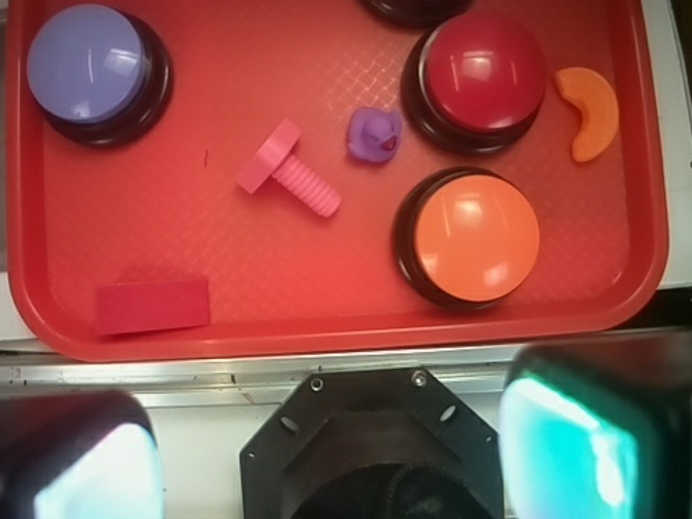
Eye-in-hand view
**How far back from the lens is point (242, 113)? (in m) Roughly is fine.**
about 0.29 meters

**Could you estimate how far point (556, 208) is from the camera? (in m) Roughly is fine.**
about 0.29 meters

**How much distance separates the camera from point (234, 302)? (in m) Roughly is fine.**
about 0.28 meters

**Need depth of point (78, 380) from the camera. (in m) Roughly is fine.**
about 0.28 meters

